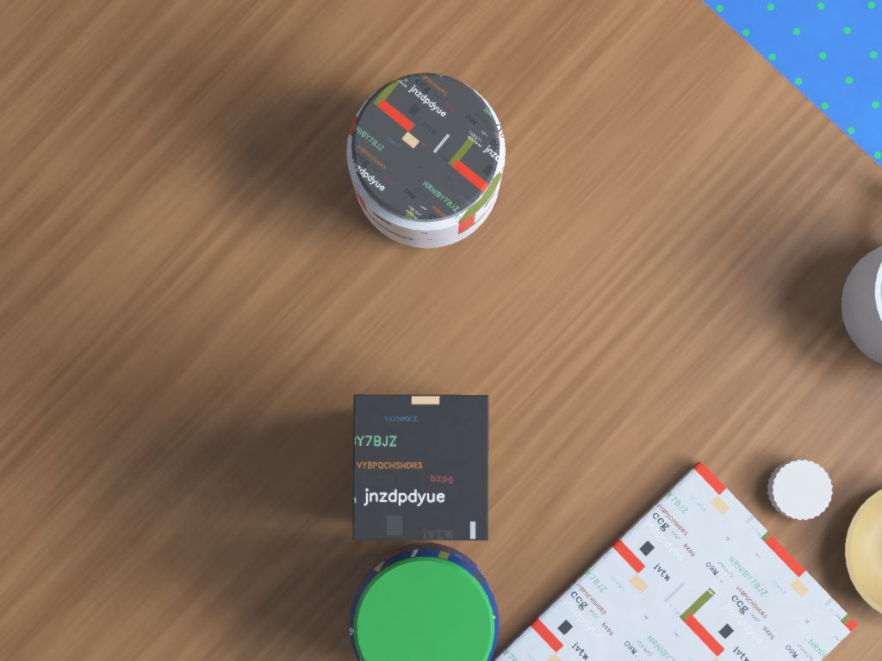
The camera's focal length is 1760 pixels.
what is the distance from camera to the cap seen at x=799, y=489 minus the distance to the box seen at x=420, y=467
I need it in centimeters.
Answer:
18 cm
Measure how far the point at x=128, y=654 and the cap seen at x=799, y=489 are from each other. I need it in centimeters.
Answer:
40 cm
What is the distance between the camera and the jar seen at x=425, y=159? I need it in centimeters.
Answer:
94 cm
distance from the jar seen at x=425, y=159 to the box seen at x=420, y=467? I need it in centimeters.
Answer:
19 cm
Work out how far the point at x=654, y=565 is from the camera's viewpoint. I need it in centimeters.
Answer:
102 cm
